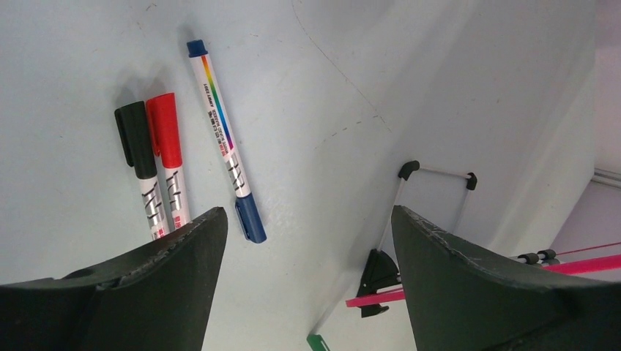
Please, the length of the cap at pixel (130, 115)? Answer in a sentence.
It's about 1.6 in long.

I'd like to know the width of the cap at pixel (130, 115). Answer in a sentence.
I'd put it at 0.6 in.

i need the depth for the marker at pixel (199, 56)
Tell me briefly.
Roughly 6.6 in.

